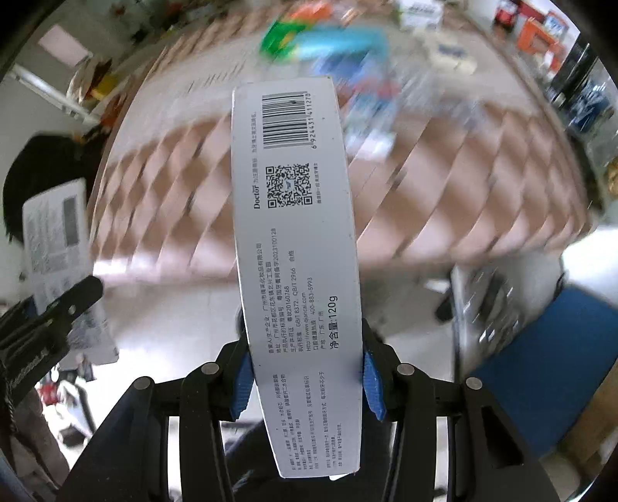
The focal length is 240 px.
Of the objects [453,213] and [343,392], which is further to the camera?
[453,213]

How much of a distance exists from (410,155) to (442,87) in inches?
5.12

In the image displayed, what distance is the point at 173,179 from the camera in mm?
240

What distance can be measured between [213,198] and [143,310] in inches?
49.90

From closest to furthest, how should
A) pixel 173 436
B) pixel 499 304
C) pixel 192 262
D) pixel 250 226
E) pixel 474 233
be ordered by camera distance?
pixel 250 226, pixel 474 233, pixel 192 262, pixel 499 304, pixel 173 436

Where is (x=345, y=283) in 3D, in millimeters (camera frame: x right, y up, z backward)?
(14, -7, -89)

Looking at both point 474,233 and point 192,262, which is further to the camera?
point 192,262

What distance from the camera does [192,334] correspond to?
3.408ft

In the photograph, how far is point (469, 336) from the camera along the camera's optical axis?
17.29 inches

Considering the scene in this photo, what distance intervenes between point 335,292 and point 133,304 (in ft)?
4.93

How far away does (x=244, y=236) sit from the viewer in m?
0.09

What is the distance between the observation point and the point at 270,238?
8.7 centimetres

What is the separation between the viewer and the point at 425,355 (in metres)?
0.87

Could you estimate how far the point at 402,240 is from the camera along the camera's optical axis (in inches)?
8.29

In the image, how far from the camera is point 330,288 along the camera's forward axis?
0.09m

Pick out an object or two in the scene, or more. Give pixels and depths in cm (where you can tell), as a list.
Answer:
- medicine box (54, 236)
- desk (444, 185): 19.4 cm

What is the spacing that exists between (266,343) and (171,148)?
290mm

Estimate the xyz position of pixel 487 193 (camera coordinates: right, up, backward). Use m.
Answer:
(0.183, 0.072, -0.185)
